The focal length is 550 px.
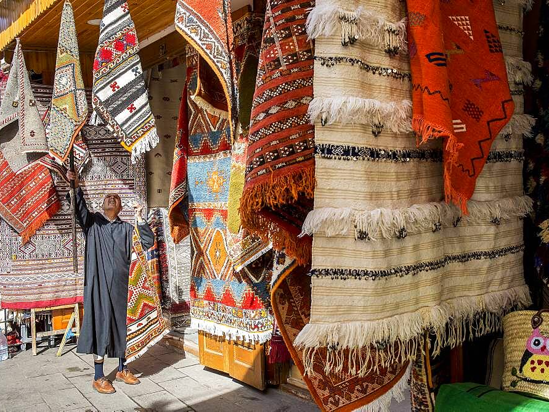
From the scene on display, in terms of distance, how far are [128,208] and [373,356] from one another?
15.0 ft

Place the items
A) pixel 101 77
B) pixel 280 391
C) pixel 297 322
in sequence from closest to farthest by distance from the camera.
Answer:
pixel 297 322 → pixel 101 77 → pixel 280 391

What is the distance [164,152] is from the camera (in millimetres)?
5431

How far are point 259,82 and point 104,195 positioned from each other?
4.65 m

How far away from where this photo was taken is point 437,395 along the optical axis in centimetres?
196

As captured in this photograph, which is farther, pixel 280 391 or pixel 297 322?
pixel 280 391

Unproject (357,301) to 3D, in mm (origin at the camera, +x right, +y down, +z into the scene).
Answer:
(218, 249, 1427)

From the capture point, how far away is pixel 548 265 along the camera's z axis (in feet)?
6.30

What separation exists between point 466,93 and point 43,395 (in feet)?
14.7

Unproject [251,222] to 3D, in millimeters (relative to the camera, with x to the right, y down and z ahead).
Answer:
(-64, 47, 1507)

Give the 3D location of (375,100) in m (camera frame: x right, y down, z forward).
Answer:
(0.27, -0.29, 1.47)

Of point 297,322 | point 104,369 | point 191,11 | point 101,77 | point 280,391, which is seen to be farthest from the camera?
point 104,369

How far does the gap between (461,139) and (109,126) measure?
1.95 m

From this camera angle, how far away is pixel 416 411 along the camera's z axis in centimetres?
204

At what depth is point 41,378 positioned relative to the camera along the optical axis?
531cm

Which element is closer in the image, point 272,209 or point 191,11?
point 272,209

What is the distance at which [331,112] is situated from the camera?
137cm

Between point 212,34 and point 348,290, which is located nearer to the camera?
point 348,290

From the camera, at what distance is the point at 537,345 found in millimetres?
1795

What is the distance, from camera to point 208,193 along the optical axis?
4.27 meters

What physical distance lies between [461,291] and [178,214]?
10.4ft

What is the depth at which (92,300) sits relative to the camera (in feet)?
16.4

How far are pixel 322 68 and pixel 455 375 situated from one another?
1.34m
